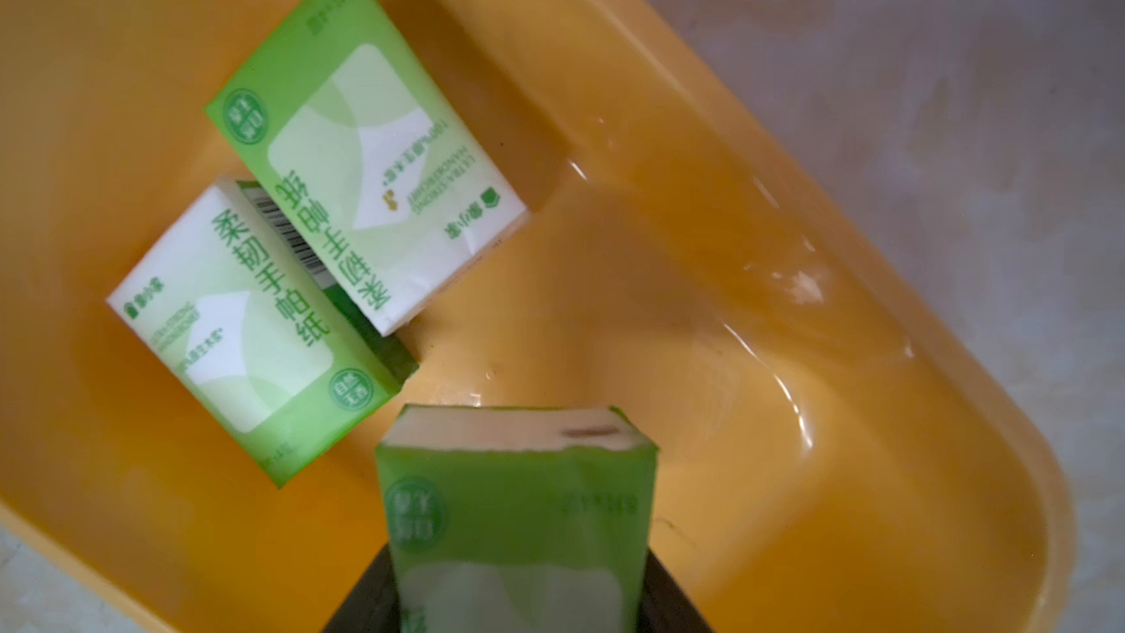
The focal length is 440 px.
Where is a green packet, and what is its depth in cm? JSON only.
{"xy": [221, 301], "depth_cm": 12.1}
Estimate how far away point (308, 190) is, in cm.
11.5
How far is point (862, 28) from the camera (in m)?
0.13
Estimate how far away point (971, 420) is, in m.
0.09
